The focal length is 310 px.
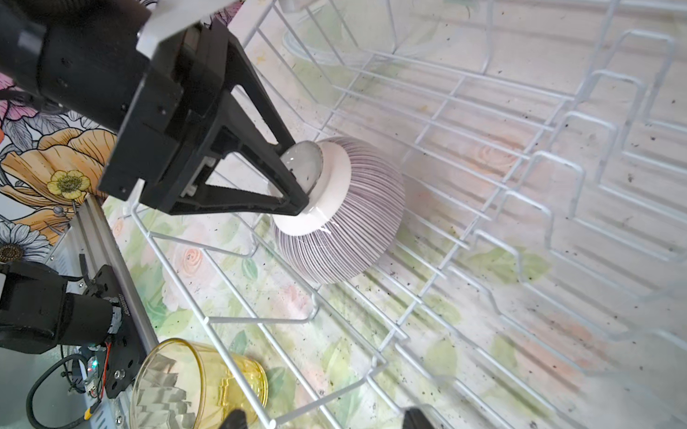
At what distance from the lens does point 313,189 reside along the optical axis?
0.676ft

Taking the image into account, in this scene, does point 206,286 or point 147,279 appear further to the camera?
point 147,279

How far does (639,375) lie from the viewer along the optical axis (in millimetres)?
190

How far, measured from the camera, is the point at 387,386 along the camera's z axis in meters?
0.24

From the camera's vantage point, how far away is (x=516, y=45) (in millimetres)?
315

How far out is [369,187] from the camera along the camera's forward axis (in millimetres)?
212

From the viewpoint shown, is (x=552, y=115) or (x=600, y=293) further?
(x=552, y=115)

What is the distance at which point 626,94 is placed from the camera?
0.26m

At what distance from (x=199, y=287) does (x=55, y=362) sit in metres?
0.32

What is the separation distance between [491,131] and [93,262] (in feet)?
2.01

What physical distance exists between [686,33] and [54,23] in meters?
0.39

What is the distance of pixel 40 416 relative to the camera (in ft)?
1.35

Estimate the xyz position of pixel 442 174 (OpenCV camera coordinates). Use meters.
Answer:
(0.089, -0.032, 0.295)

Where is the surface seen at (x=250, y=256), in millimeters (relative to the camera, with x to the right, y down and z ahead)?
(-109, 47, 354)

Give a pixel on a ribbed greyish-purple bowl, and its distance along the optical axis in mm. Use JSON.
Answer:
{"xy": [350, 223], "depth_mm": 207}

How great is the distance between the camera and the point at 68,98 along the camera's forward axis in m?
0.13

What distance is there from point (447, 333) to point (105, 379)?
16.90 inches

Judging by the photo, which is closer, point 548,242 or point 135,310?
point 548,242
